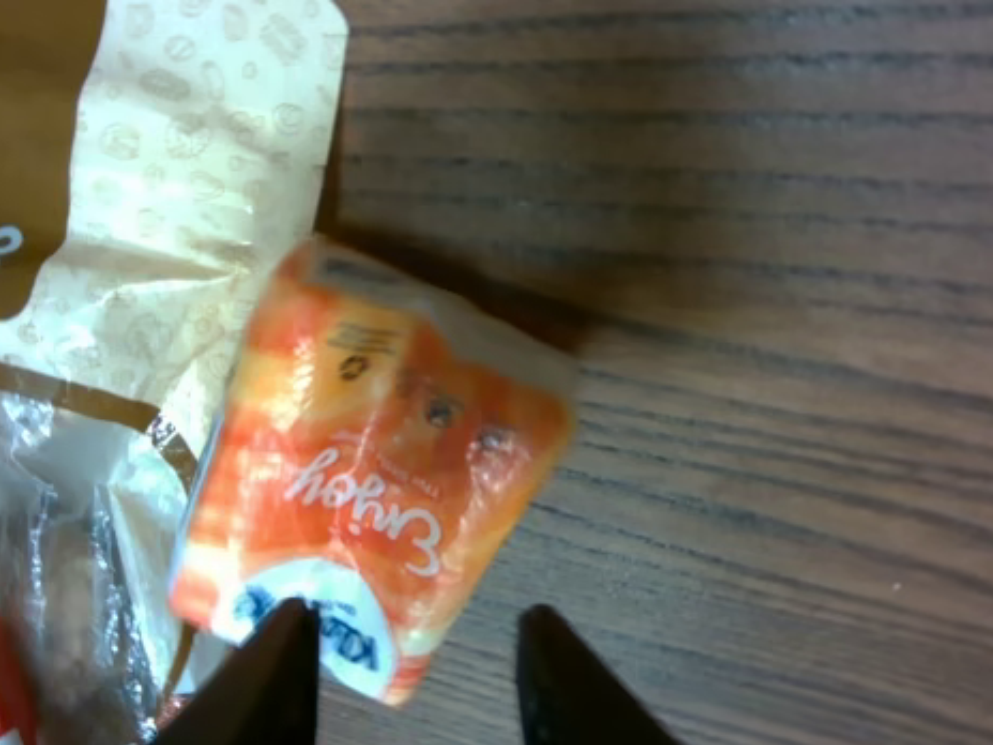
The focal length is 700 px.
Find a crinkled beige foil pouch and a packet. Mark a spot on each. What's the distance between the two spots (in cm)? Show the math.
Crinkled beige foil pouch: pixel (71, 146), depth ≈ 12.0 cm
Packet: pixel (390, 439), depth ≈ 9.7 cm
Offset across the image ≈ 7.5 cm
Depth offset = 12.0 - 9.7 = 2.3 cm
Total distance = √(offset across the image² + depth offset²) = √(7.5² + 2.3²) = 7.8 cm
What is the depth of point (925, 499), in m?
0.116
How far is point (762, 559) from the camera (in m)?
0.128
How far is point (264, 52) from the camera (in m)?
0.118
